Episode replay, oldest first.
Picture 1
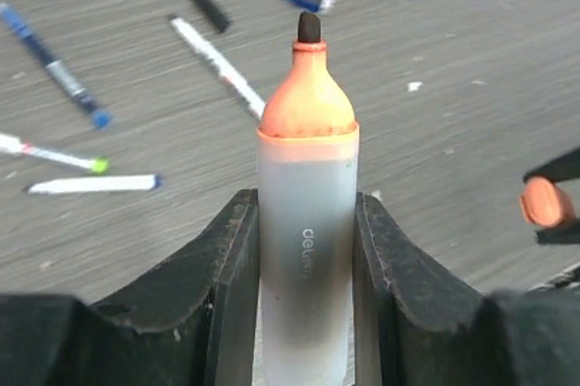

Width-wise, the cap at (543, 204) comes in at 2 cm.
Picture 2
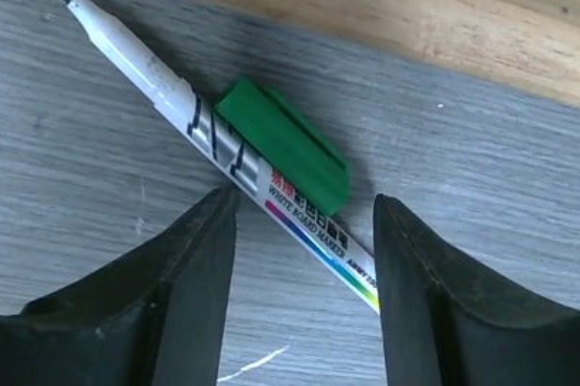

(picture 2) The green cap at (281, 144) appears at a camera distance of 14 cm.
